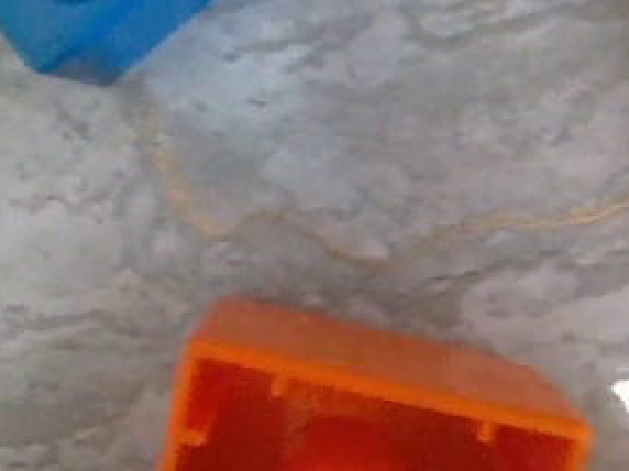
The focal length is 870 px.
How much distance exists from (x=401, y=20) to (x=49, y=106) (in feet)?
0.115

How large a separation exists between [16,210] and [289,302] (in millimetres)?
29

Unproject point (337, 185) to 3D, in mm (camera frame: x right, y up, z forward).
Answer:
(2, 5, 85)

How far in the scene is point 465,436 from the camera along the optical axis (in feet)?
0.275

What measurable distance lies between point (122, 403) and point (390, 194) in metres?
0.035

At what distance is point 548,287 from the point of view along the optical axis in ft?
0.284

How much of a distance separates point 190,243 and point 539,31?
0.129ft

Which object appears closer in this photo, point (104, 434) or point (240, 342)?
point (240, 342)

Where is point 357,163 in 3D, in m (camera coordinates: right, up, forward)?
(0.004, 0.007, 0.085)

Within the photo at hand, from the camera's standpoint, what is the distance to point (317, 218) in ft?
0.282

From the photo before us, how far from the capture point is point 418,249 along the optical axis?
0.086 metres

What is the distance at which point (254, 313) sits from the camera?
0.080m

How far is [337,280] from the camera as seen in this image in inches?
3.41

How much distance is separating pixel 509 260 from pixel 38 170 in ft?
0.156

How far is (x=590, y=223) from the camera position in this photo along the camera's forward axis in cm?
8.6

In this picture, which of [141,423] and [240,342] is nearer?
[240,342]

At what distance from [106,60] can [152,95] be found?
0.011 metres

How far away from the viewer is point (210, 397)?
0.242 feet

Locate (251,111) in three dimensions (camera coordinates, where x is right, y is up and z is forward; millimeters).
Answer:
(-6, 12, 85)

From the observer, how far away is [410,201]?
3.37 inches
